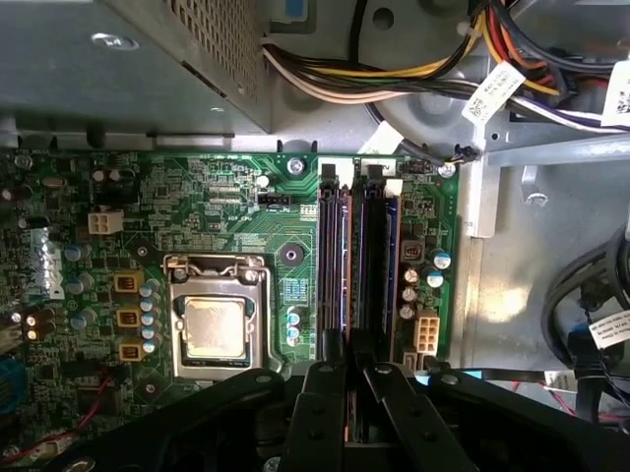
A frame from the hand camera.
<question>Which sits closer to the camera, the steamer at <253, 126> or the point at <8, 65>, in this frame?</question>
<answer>No steamer in this image</answer>
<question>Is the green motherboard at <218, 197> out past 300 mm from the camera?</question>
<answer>No</answer>
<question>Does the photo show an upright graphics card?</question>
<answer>No</answer>
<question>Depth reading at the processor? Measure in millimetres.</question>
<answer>195 mm</answer>
